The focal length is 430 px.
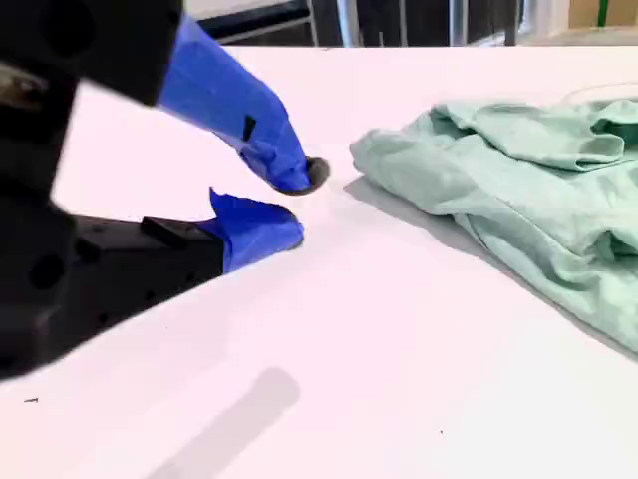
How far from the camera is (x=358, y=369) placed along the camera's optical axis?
13.3cm

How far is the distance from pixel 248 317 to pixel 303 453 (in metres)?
0.063

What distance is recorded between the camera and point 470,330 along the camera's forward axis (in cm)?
14.1

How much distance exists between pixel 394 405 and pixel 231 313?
0.248 ft

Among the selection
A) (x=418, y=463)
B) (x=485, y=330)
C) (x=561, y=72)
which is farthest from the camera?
(x=561, y=72)

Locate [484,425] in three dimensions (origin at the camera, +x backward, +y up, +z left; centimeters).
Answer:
(-11.1, -5.5, -3.7)

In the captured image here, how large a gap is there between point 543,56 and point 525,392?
323 mm

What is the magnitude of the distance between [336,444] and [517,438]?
0.147 feet

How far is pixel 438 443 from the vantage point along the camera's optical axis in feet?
0.356

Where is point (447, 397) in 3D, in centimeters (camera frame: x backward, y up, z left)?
(-12.0, -5.1, -2.9)

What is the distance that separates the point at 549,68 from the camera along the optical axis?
0.318m

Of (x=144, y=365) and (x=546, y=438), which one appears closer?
(x=546, y=438)

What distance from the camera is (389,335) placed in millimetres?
144

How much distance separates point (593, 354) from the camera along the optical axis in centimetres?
12.6

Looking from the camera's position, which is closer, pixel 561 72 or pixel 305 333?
pixel 305 333

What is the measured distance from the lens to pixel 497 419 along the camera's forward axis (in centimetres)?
11.2

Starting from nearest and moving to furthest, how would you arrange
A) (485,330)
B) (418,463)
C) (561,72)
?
1. (418,463)
2. (485,330)
3. (561,72)

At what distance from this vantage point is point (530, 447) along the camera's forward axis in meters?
0.105

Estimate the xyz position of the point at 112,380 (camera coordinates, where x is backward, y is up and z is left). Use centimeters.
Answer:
(-14.6, -5.5, 7.6)

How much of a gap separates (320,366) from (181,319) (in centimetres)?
6.4

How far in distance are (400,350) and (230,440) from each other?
0.184 feet

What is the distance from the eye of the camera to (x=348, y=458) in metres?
0.109

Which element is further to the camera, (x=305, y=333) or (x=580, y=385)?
(x=305, y=333)
